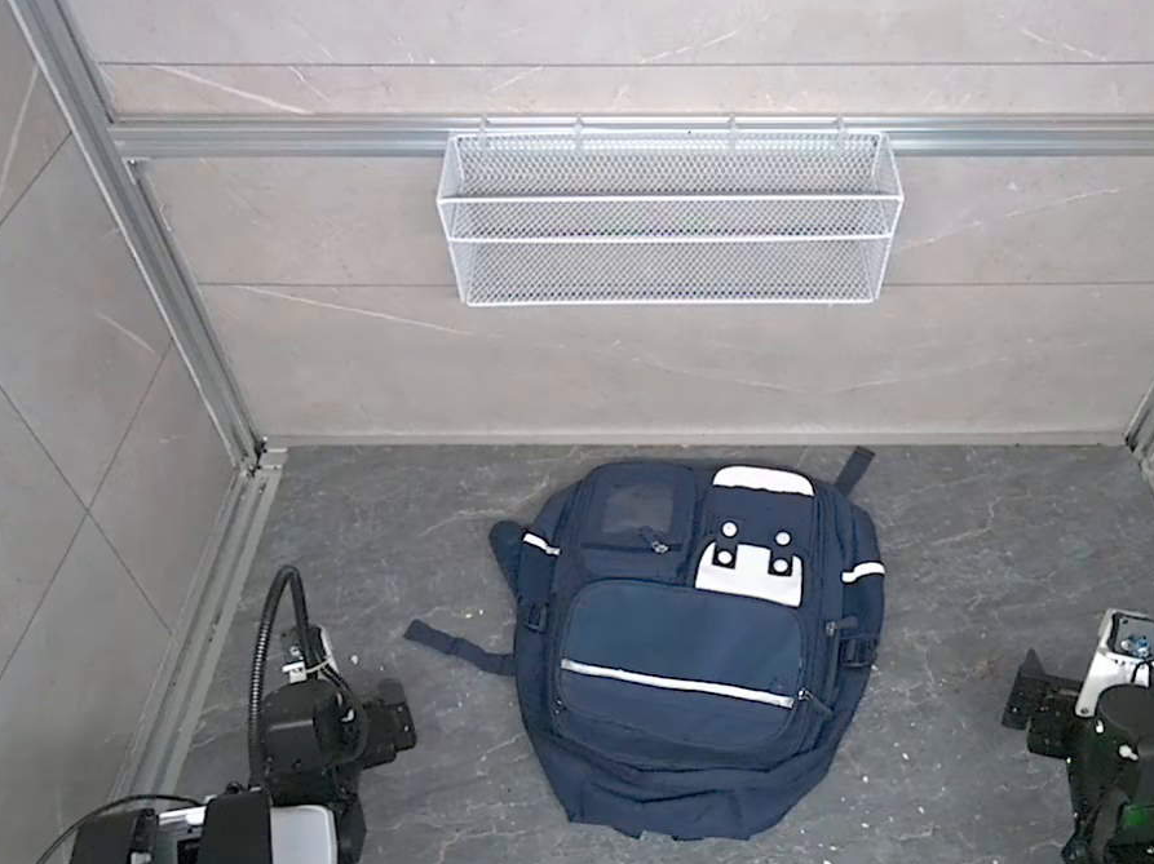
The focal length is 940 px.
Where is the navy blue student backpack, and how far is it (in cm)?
(692, 647), 94.0 cm
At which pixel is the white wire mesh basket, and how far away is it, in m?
(772, 229), 0.897 m
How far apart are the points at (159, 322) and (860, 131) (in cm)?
79.5
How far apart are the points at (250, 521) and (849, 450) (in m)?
0.770
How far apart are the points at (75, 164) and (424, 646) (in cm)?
58.7
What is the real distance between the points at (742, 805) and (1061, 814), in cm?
31.7
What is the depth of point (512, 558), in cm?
106.1
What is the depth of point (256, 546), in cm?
113.3
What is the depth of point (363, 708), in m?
0.856
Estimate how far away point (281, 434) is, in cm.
126.1
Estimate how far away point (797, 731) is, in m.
0.919
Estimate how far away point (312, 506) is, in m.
1.169
